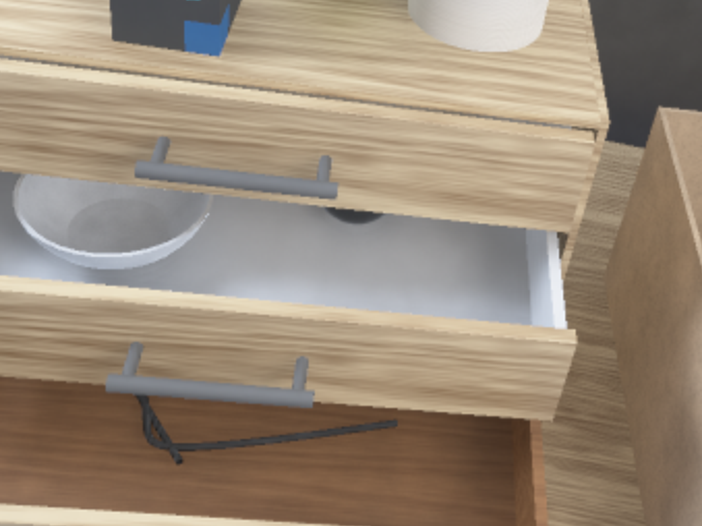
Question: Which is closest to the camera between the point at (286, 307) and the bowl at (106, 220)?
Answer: It's the point at (286, 307).

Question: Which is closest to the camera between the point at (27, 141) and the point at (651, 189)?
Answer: It's the point at (27, 141).

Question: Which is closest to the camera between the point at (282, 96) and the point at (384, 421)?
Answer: It's the point at (282, 96).

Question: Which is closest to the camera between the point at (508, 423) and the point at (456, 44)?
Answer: It's the point at (456, 44).

